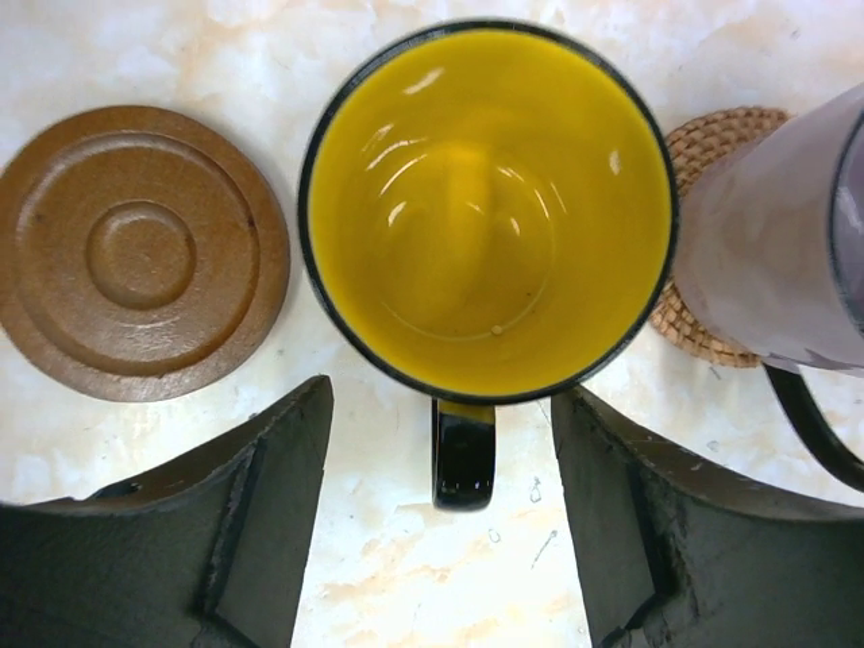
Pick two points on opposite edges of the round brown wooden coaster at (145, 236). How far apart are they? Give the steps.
Physical size ≈ 10.8 cm
Edges: (144, 107), (144, 400)
Size in the image = 400 - 107 = 293 px
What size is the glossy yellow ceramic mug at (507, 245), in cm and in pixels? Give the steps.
Physical size ≈ 8.6 cm
Edges: (393, 45), (583, 378)
Size in the image = sqrt((583 - 393)^2 + (378 - 45)^2) = 383 px
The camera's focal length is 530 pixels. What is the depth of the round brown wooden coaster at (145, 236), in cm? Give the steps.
Depth = focal length * physical size / size in the image = 530 * 10.8 / 293 = 19.5 cm
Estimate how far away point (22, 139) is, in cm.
19.8
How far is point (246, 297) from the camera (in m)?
0.197
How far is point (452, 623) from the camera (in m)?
0.218
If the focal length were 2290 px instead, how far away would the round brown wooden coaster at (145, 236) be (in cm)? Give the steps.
Depth = focal length * physical size / size in the image = 2290 * 10.8 / 293 = 84.4 cm
